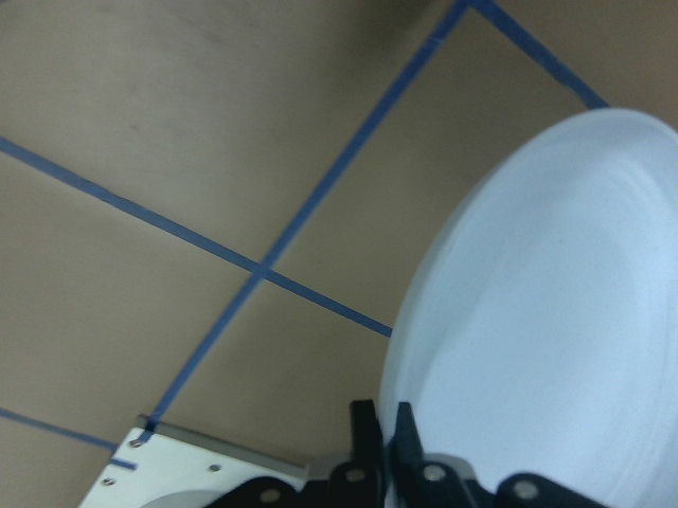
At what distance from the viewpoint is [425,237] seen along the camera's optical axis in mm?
383

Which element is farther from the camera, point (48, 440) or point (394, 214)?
point (48, 440)

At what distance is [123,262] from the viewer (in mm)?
359

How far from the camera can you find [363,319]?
16.32 inches

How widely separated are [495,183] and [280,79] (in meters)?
0.180

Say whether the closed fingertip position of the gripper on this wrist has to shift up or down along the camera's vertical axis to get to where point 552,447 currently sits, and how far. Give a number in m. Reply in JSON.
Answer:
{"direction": "down", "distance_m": 0.028}

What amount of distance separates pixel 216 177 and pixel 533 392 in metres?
0.238

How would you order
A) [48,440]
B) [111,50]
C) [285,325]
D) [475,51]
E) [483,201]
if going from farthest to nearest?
[48,440] > [285,325] > [475,51] > [111,50] > [483,201]

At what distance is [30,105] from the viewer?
0.295 m

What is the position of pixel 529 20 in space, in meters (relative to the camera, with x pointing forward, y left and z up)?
(0.308, -0.117, 0.147)

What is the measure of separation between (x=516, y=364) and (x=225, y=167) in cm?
22.5

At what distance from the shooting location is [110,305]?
0.375 m

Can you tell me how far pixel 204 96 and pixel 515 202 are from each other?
21.0 cm

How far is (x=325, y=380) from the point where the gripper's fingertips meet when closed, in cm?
29.4

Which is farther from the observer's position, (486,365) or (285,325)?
(285,325)

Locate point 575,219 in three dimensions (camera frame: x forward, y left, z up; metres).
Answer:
(0.197, -0.093, 0.013)

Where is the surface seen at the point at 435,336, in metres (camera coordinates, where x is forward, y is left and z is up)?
(0.189, -0.035, -0.032)

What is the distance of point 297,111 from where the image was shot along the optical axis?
31.9cm

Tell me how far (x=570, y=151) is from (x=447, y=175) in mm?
172

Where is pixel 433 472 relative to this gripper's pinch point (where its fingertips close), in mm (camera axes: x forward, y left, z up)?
(-48, -9, 8)

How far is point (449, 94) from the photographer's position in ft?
1.073

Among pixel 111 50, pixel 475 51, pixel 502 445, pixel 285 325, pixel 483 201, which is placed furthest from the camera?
pixel 285 325

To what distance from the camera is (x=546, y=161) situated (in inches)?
7.22

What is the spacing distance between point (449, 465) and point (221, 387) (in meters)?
0.346

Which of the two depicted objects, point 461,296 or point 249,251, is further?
point 249,251

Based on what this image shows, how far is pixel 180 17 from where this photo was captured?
28.2 centimetres

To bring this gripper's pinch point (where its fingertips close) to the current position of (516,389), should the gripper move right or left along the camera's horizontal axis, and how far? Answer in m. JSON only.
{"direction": "right", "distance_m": 0.060}
